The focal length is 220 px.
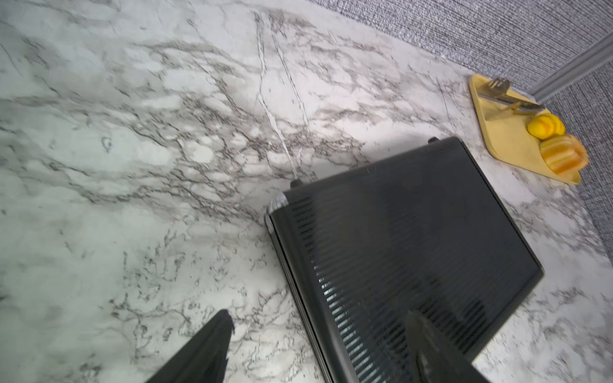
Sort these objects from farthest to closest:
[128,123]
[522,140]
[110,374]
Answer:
[522,140] → [128,123] → [110,374]

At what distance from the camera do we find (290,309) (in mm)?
215

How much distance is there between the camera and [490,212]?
0.887 ft

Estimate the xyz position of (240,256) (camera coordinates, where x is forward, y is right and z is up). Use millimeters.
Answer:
(217, -65, -60)

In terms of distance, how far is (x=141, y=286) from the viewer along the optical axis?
0.609ft

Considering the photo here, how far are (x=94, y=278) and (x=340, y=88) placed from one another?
1.158ft

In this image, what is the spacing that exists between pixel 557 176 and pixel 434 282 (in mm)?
526

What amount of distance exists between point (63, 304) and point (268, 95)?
0.892 ft

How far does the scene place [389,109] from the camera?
0.364 m

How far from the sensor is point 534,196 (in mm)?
418

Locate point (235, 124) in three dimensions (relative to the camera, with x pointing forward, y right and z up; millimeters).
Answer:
(265, -85, 76)

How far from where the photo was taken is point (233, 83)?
28.3 centimetres

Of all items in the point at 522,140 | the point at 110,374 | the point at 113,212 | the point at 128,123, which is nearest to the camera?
the point at 110,374

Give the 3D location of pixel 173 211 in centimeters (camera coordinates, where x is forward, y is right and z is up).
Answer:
(21.3, -12.8, -1.8)

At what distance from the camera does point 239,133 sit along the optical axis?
0.262m

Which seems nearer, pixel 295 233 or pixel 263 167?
pixel 295 233

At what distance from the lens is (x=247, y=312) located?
20.3 cm

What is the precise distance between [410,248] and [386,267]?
0.114 ft

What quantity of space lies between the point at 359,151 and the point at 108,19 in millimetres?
337

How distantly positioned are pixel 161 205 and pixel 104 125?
3.77 inches

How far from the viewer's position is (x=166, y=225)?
0.206 meters

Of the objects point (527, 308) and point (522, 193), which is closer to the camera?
point (527, 308)

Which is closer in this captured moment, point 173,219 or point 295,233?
point 295,233
